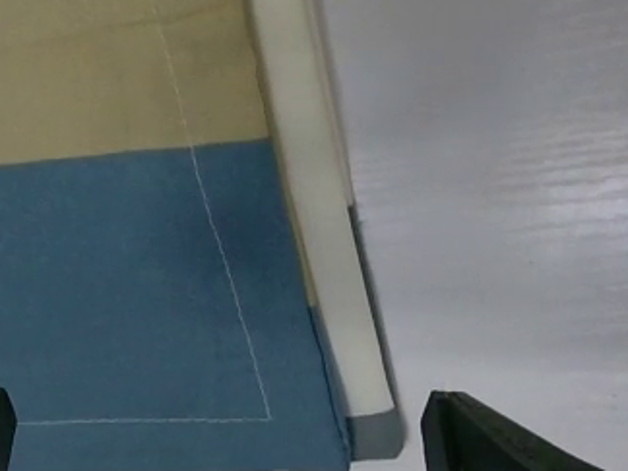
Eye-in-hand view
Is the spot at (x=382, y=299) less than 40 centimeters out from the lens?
Yes
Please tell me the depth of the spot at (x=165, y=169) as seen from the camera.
Approx. 18 centimeters
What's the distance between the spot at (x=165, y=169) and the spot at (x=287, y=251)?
Approx. 4 centimeters
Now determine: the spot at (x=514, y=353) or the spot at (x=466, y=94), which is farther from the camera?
The spot at (x=514, y=353)
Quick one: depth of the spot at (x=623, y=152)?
Approx. 17 centimeters
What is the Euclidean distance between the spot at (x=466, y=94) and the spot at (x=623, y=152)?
Approx. 4 centimeters
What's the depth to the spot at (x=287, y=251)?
Approx. 19 centimeters
